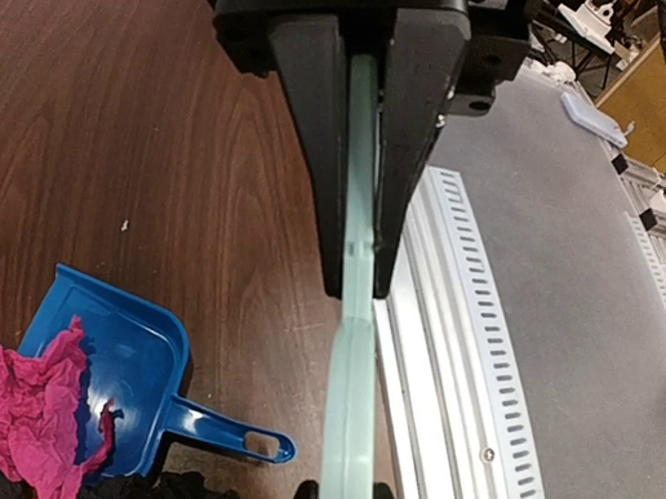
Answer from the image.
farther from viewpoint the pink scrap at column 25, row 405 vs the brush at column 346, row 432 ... the pink scrap
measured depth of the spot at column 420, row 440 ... 280 mm
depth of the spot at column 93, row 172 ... 303 mm
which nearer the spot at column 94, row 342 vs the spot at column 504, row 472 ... the spot at column 94, row 342
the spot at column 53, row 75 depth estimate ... 338 mm
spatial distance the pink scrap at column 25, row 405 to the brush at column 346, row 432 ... 213 mm
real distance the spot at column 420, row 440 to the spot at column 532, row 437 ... 110 mm
